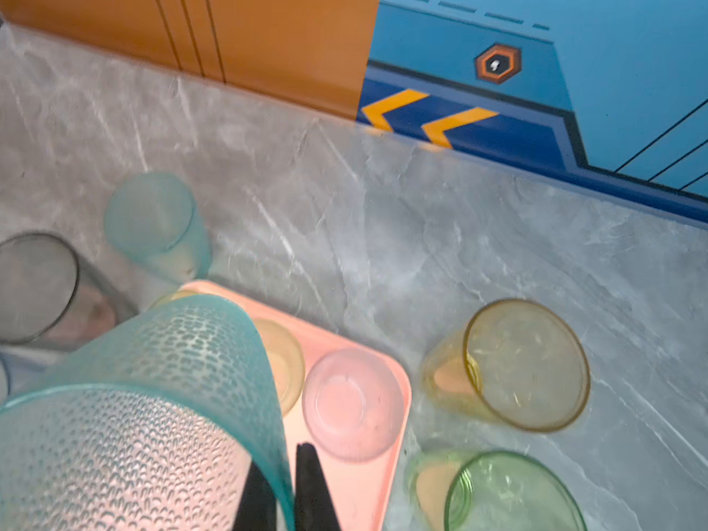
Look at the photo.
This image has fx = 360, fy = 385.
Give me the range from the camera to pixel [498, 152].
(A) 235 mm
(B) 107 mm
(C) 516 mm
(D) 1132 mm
(C) 516 mm

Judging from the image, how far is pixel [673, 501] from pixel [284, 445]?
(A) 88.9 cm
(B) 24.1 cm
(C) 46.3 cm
(C) 46.3 cm

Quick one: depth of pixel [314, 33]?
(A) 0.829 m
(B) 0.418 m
(B) 0.418 m

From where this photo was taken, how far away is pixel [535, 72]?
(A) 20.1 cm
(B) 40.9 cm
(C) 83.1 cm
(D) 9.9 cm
(B) 40.9 cm

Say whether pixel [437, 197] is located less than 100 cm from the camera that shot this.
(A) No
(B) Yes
(B) Yes

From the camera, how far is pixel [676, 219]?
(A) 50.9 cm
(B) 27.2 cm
(A) 50.9 cm

